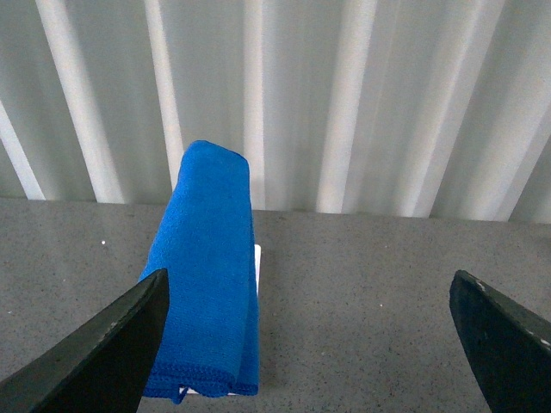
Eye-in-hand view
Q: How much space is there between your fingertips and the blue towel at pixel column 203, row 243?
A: The distance from the fingertips to the blue towel at pixel column 203, row 243 is 21.5 centimeters.
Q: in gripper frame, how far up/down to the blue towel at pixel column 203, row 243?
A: The up/down offset of the blue towel at pixel column 203, row 243 from the tool axis, in gripper coordinates, is 10.7 centimeters down.
